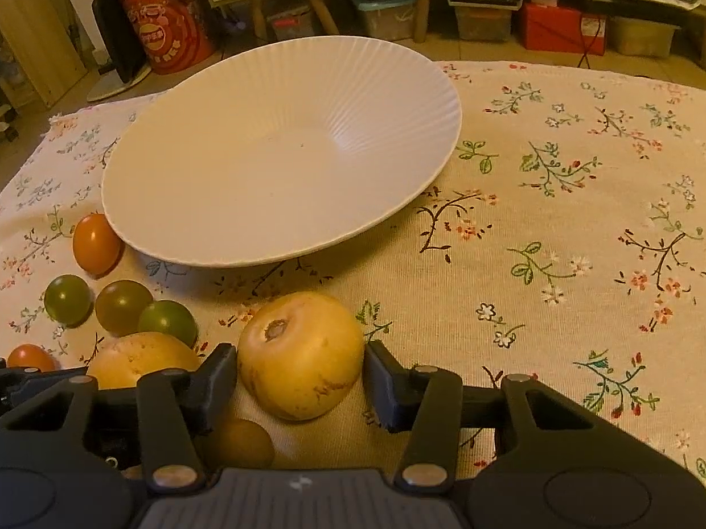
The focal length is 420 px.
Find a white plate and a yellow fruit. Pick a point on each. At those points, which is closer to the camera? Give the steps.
White plate: at (291, 146), depth: about 26.6 cm
Yellow fruit: at (300, 346), depth: about 14.3 cm
Compare the depths: 14.3 < 26.6
Closer: yellow fruit
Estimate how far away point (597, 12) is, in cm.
69.2
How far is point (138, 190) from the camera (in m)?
0.233
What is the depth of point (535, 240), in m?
0.176
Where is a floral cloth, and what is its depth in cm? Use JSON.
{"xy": [582, 246], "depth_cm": 16.6}
